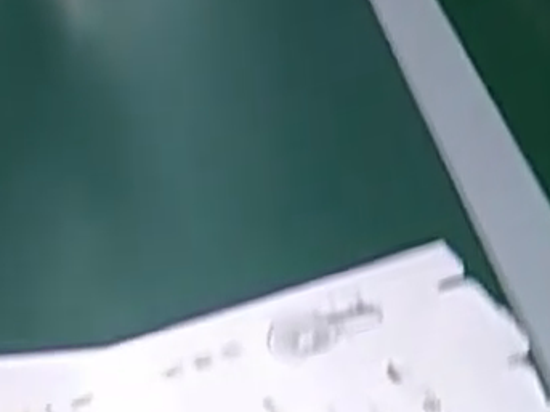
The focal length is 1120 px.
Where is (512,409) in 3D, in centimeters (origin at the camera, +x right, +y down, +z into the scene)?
(9.1, 7.8, 43.5)

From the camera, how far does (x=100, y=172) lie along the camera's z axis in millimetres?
1221

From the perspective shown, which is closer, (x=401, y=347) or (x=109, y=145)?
(x=401, y=347)

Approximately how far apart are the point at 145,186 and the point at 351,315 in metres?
0.721

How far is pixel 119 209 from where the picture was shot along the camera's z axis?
122.1cm

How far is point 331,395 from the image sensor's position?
43.6 cm

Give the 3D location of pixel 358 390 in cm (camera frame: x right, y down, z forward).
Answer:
(3.2, 7.2, 43.7)

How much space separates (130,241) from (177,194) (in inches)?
3.27

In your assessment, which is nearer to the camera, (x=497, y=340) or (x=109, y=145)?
(x=497, y=340)

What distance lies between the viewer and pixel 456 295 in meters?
0.478

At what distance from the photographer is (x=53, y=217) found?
121.5 cm

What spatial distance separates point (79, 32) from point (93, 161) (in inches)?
8.59

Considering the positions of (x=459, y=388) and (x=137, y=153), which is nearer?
(x=459, y=388)

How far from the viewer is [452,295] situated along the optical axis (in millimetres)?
478

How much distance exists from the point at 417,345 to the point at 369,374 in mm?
26

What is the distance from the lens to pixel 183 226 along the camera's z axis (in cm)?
120.4

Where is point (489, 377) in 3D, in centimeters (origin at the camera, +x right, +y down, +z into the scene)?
(8.3, 6.7, 44.2)

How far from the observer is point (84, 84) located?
110.3 cm

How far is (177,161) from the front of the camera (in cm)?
120.5

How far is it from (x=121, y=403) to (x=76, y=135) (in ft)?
2.499

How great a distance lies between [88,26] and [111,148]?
20.6 cm
